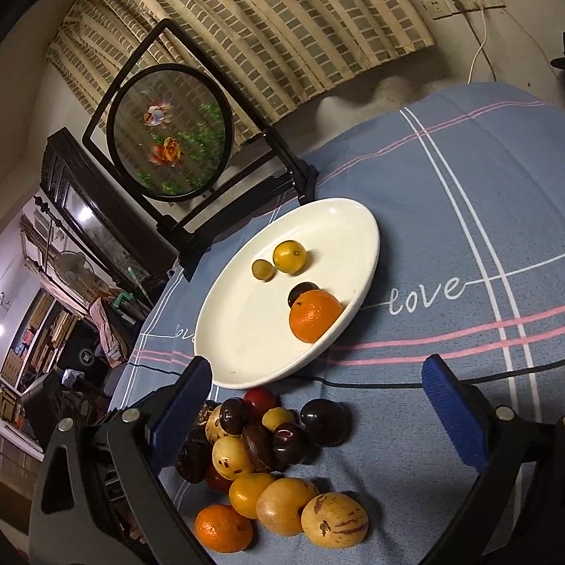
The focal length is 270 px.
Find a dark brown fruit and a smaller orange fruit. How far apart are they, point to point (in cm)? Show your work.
Dark brown fruit: at (291, 446), depth: about 15.5 cm
Smaller orange fruit: at (316, 310), depth: about 20.3 cm
Difference in the image plane: about 9.0 cm
Depth difference = 20.3 - 15.5 = 4.8 cm
Total distance = sqrt(difference in the image plane^2 + depth difference^2) = sqrt(9.0^2 + 4.8^2) = 10.2 cm
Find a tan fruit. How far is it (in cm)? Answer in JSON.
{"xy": [282, 503], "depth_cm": 12.0}
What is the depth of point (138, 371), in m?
0.42
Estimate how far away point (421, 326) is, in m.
0.19
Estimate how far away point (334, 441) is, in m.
0.16
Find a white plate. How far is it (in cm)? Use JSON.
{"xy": [243, 334], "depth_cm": 30.4}
